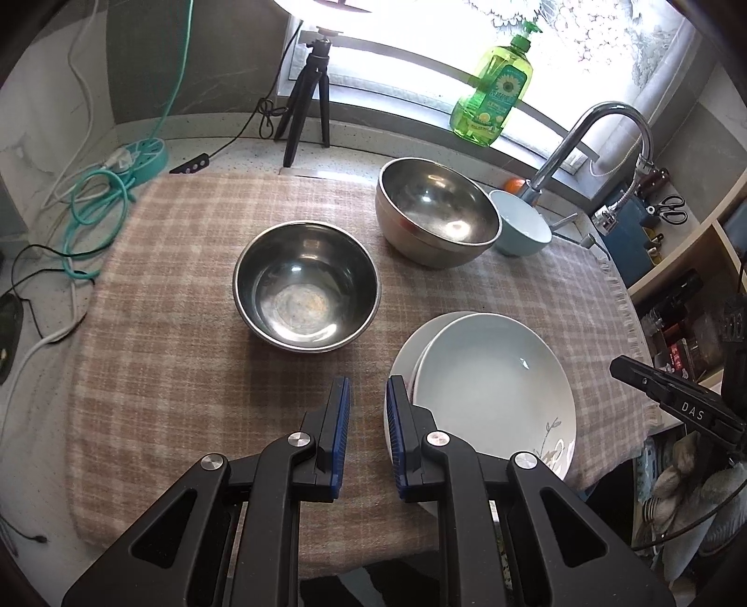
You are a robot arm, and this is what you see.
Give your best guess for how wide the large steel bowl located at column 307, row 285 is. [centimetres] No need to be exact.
It measures about 11 centimetres.
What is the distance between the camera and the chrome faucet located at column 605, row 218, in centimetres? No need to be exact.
It's 39 centimetres away.
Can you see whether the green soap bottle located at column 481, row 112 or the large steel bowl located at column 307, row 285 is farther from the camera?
The green soap bottle is more distant.
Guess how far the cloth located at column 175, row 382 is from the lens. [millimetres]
Roughly 194 millimetres from the viewpoint.
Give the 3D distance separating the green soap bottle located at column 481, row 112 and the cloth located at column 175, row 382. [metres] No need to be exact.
Around 0.58 metres.
